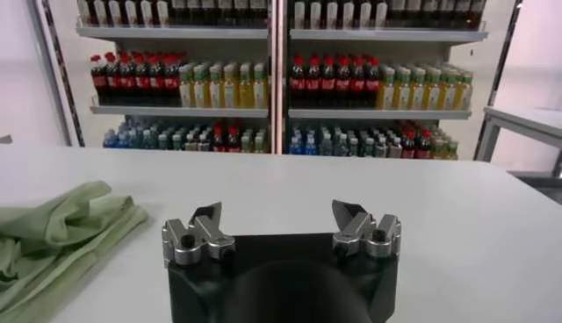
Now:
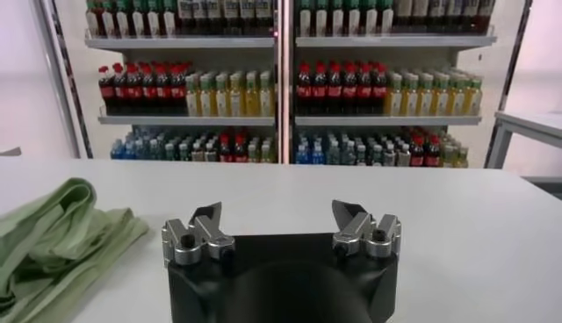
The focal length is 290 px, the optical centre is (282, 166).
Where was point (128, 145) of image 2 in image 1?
[121, 135]
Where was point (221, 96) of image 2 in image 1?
[215, 87]
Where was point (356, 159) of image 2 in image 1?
[348, 152]
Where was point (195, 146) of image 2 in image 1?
[188, 137]
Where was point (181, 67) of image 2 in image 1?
[174, 57]
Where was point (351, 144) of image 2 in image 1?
[344, 137]
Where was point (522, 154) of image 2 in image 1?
[509, 149]
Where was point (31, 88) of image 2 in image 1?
[20, 76]
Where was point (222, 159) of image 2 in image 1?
[215, 150]
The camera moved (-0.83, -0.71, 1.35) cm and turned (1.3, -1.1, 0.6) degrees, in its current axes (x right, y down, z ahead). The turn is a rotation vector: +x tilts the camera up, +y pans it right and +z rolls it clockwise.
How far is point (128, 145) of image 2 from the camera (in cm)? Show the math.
Match in image 1: (121, 135)
Lens distortion: small
Corrected for the turn = (121, 135) rotated by (-1.3, 1.1, -0.6) degrees = (128, 144)
Parallax in y = 144 - 145 = -1 px, too small to triangulate
Depth ~ 151.4 cm
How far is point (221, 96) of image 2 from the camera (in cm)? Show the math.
Match in image 1: (215, 87)
Lens distortion: small
Corrected for the turn = (215, 87) rotated by (-1.3, 1.1, -0.6) degrees = (220, 95)
Parallax in x = 220 - 221 = -1 px, too small to triangulate
Depth ~ 141.3 cm
